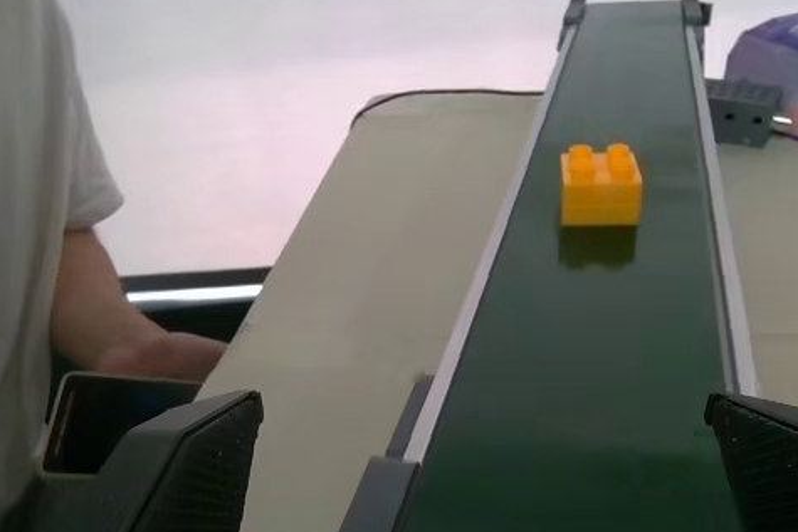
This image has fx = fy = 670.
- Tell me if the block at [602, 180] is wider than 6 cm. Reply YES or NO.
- NO
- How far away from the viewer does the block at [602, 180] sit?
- Roughly 26.3 cm
